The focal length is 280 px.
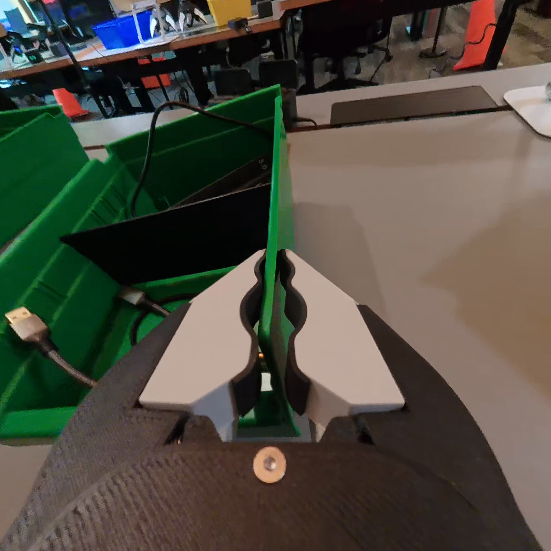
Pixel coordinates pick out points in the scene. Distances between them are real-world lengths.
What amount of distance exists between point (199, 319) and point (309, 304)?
3.7 centimetres

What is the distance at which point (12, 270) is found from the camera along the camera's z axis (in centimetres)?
19.8

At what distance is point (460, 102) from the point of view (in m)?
0.459

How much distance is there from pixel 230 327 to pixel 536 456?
0.665 feet

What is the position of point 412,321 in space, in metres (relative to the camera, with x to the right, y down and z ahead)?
(0.112, 0.038, 0.226)

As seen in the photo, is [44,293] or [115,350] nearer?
[44,293]

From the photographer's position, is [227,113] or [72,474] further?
[227,113]

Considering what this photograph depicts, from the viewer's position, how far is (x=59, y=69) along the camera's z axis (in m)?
1.673

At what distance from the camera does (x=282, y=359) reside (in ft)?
0.416

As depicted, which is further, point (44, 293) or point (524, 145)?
point (524, 145)

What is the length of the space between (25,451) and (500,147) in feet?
1.924

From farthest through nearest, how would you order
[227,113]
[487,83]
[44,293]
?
1. [487,83]
2. [227,113]
3. [44,293]

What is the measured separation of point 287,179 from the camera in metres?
0.234

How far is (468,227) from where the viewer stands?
0.281 metres

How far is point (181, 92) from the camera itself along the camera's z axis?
2.065 meters

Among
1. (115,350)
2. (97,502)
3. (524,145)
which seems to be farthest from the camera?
(524,145)

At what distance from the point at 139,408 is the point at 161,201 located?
333mm

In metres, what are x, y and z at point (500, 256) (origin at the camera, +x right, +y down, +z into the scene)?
(0.205, -0.017, 0.253)

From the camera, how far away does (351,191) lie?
0.352m

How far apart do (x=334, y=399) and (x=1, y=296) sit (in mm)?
238

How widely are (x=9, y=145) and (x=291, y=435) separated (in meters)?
0.508

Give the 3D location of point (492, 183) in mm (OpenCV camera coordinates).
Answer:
(249, -106, 318)

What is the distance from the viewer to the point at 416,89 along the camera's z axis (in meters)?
0.524
